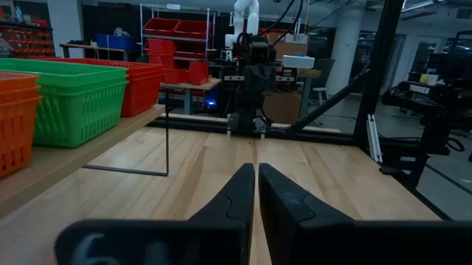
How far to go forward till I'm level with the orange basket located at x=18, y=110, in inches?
2.8

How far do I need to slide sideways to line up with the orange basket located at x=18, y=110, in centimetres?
left: 17.1

